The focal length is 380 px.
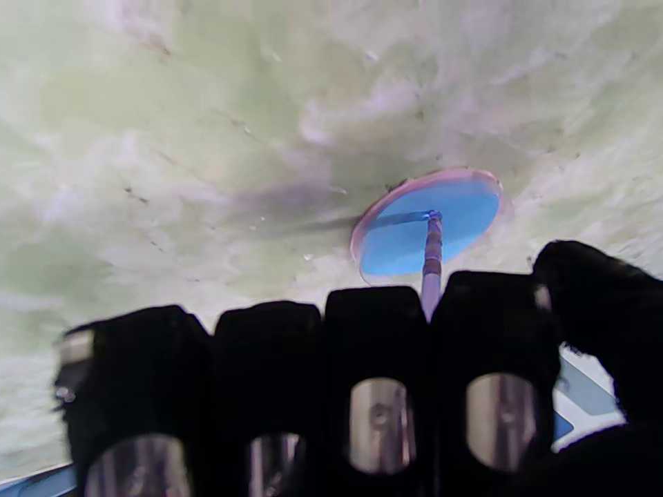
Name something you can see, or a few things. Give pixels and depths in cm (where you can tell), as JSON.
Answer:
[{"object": "culture dish", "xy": [371, 225], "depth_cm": 18.7}, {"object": "blue filter paper", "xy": [427, 219], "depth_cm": 19.2}, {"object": "thin glass rod", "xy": [432, 252]}]

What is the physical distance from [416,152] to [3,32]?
0.13 meters

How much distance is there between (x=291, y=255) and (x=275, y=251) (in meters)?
0.01

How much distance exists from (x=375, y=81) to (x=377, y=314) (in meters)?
0.09

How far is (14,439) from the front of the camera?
0.985 feet

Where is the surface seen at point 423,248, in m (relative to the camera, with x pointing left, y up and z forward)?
(-0.054, 0.000, 0.215)

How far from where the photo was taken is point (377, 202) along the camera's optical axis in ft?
0.57

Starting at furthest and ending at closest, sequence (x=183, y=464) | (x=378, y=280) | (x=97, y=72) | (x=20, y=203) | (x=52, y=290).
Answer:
(x=378, y=280) → (x=52, y=290) → (x=20, y=203) → (x=97, y=72) → (x=183, y=464)

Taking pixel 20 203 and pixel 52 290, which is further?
pixel 52 290

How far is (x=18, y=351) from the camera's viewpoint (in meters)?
0.20

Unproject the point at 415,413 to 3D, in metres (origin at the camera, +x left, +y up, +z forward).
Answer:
(-0.013, -0.025, 0.057)

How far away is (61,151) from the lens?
0.388 ft

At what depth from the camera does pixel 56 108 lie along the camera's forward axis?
0.354 feet

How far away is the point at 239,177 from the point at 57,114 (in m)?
0.05

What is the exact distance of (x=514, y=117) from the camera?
0.495 ft

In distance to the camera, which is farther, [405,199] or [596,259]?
[405,199]

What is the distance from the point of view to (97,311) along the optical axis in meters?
0.19

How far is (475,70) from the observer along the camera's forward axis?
5.04 inches
